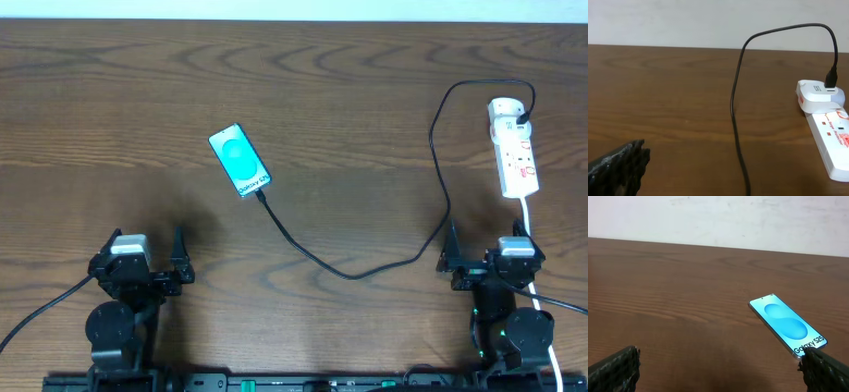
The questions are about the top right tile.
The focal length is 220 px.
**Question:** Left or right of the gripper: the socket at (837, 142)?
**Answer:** right

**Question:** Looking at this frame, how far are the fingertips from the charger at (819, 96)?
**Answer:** ~10.5in

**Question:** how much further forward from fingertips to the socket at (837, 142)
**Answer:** ~6.5in

